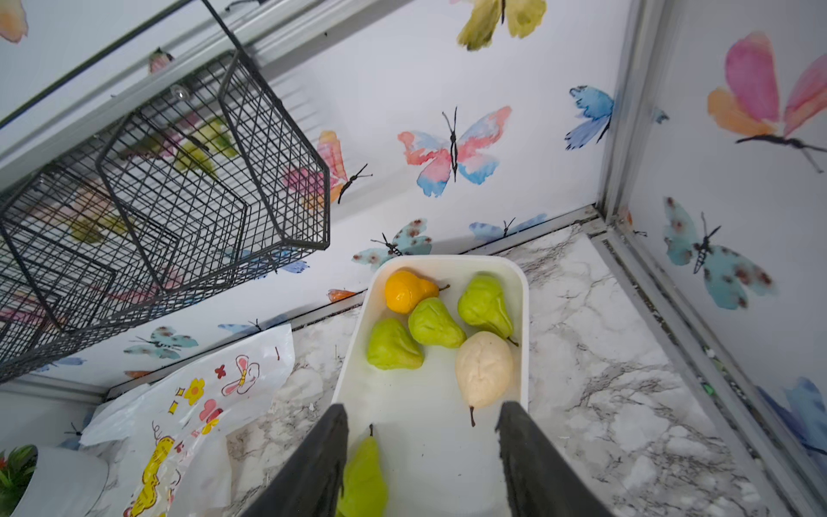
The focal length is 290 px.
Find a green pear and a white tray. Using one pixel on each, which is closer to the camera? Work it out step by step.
Green pear: at (394, 350), depth: about 41.9 cm
White tray: at (440, 456), depth: about 37.8 cm
Compare the depths: 37.8 < 41.9
Closer to the camera: white tray
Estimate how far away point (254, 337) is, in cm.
52.8
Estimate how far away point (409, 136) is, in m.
0.363
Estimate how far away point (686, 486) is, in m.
0.292
